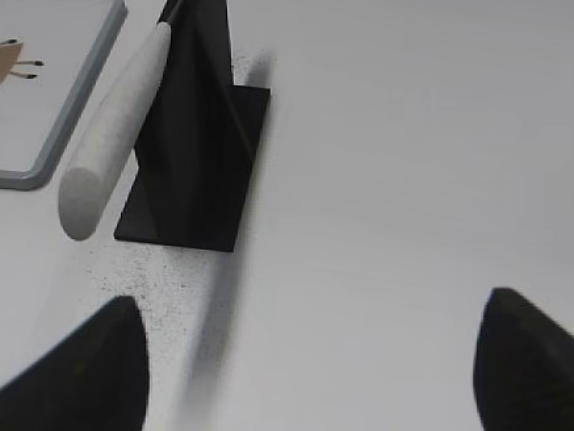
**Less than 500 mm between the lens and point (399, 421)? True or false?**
true

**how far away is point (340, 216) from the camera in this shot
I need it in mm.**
436

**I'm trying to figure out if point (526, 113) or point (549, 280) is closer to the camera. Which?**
point (549, 280)

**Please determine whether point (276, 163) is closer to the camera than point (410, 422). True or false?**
false

